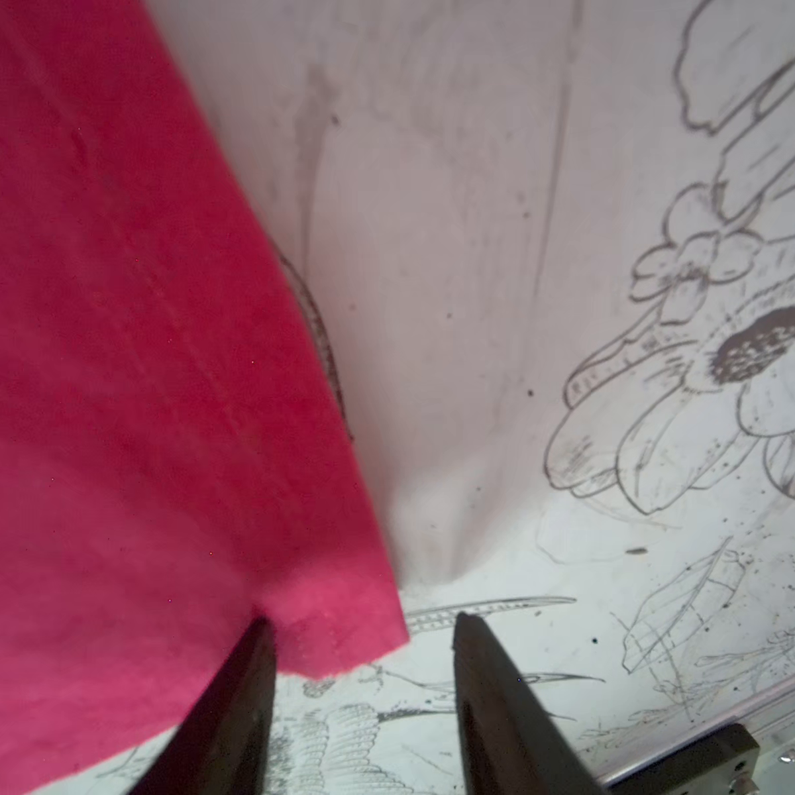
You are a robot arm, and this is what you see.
The side offset from the fingertips to the crimson cloth at (50, 468) works out to 4.7 cm to the left.
For the fingers to point right at the crimson cloth at (50, 468), the wrist-cam view says move up.
